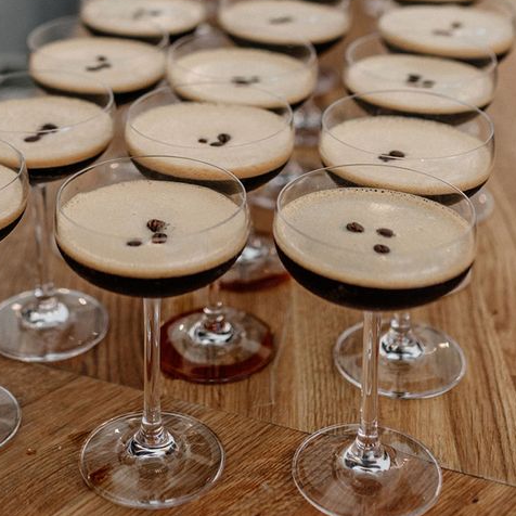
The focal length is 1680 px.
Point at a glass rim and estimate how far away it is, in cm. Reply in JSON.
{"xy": [355, 184], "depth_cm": 86.1}
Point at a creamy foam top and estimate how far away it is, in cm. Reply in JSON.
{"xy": [355, 254], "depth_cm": 77.7}
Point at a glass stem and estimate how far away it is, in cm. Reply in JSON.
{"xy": [369, 412], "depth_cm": 83.5}
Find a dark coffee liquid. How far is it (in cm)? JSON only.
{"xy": [369, 294], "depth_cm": 78.3}
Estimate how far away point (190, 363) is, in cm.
93.2
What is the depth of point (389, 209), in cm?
83.7
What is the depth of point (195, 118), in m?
0.974
